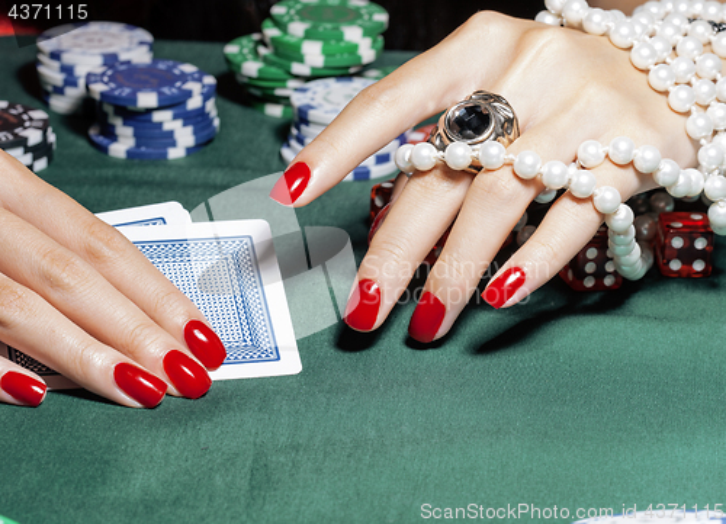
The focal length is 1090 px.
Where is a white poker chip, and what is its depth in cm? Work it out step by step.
Position in the image: (95, 42)
Endpoints: (38, 44), (153, 41)
Size in pixels = √((153 − 38)² + (44 − 41)²) = 115 px
Real size ≈ 4.1 cm
Depth = focal length × real size ÷ size in pixels = 1090 × 4.1 ÷ 115 = 38.9 cm
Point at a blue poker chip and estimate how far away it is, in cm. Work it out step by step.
Position in the image: (148, 83)
Endpoints: (87, 86), (215, 80)
Size in pixels = √((215 − 87)² + (86 − 80)²) = 128 px
Real size ≈ 4.1 cm
Depth = focal length × real size ÷ size in pixels = 1090 × 4.1 ÷ 128 = 34.9 cm
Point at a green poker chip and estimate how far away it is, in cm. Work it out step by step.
Position in the image: (311, 44)
Endpoints: (264, 37), (370, 48)
Size in pixels = √((370 − 264)² + (48 − 37)²) = 107 px
Real size ≈ 3.7 cm
Depth = focal length × real size ÷ size in pixels = 1090 × 3.7 ÷ 107 = 37.7 cm
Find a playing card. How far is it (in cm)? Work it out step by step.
Position in the image: (147, 215)
Endpoints: (98, 217), (188, 212)
Size in pixels = √((188 − 98)² + (217 − 212)²) = 90 px
Real size ≈ 2.5 cm
Depth = focal length × real size ÷ size in pixels = 1090 × 2.5 ÷ 90 = 30.3 cm
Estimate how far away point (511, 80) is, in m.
0.27
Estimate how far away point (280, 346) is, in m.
0.26
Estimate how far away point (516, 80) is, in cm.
27.2
